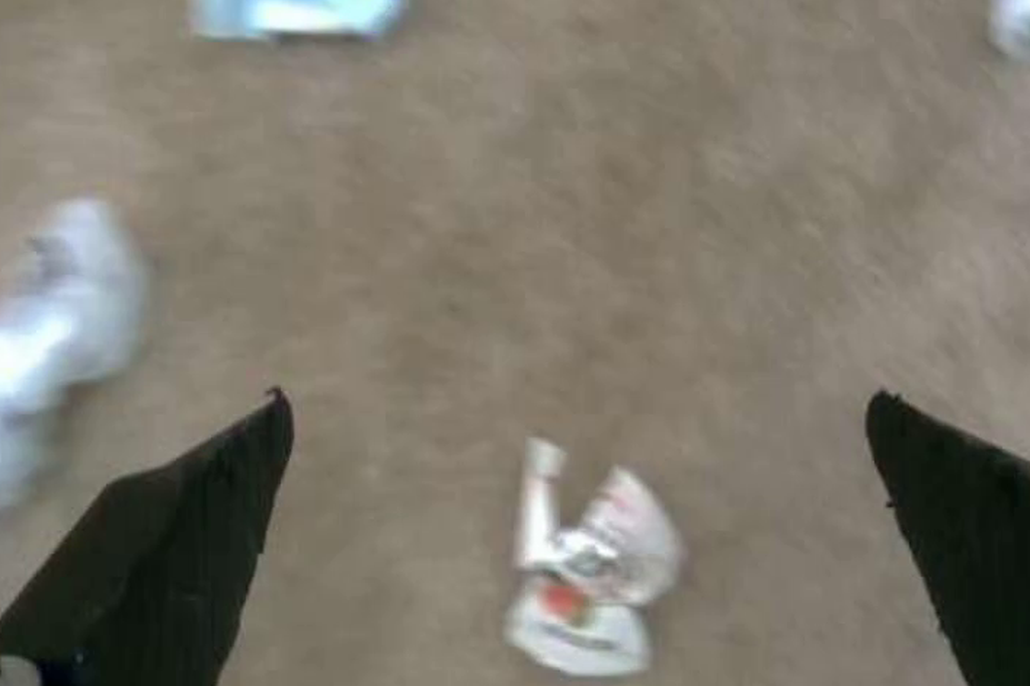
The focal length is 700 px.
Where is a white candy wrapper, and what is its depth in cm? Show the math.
Location: (600, 569)
Endpoints: (517, 553), (679, 571)
Span in pixels = sqrt((679 - 517)^2 + (571 - 553)^2) = 163 px
Real span: about 7.3 cm
Distance = focal length * real span / span in pixels = 700 * 7.3 / 163 = 31.3 cm
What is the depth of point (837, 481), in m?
0.304
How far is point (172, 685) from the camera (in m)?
0.086
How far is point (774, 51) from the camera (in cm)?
34.5
